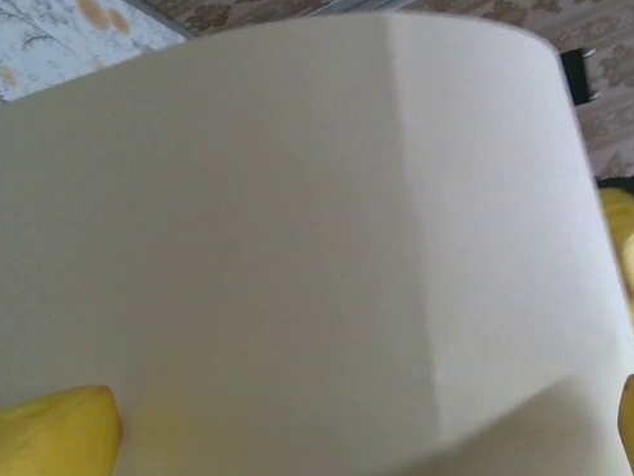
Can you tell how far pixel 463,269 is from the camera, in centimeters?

8.8

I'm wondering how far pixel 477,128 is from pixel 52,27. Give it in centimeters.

45.8

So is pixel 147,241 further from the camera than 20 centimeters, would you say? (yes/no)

no

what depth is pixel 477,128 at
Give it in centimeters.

9.5

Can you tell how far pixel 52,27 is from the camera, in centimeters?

43.8

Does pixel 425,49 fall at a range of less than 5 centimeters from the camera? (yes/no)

no

